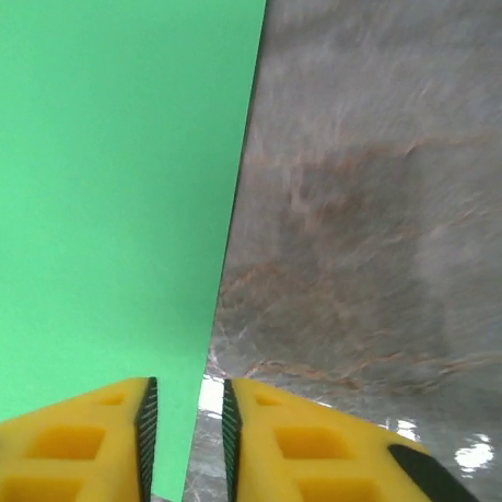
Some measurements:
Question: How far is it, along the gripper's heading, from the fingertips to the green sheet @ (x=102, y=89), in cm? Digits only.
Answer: 6.1

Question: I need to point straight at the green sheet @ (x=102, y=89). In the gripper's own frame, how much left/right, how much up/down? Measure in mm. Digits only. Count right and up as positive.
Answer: -26, 57

